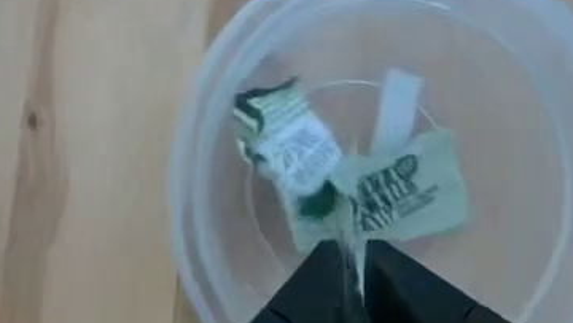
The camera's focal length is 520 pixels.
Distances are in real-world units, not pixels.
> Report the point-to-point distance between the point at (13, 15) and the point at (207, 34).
5.2 cm
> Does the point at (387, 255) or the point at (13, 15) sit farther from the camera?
the point at (13, 15)
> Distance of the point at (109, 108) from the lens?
14.5 cm
